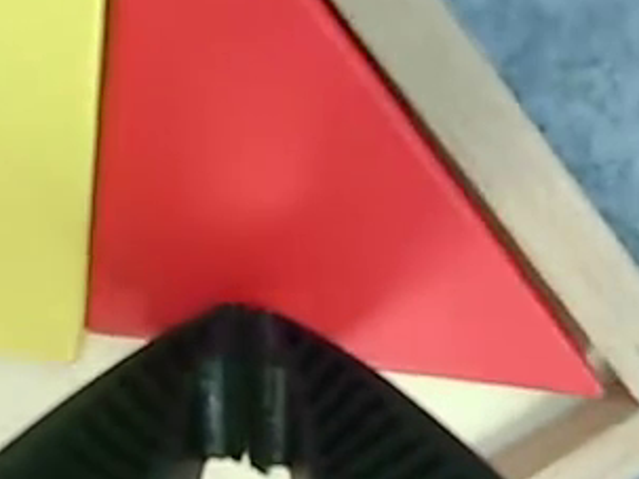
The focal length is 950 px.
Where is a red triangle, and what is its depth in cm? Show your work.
Location: (270, 180)
Edges: (94, 275), (374, 72)
Apparent size = √((374 - 94)² + (275 - 72)²) = 346 px
Physical size ≈ 4.3 cm
Distance = focal length · physical size / apparent size = 950 · 4.3 / 346 = 11.8 cm
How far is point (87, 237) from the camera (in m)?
0.113
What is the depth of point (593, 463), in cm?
12.8
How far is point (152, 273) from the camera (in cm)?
11.7
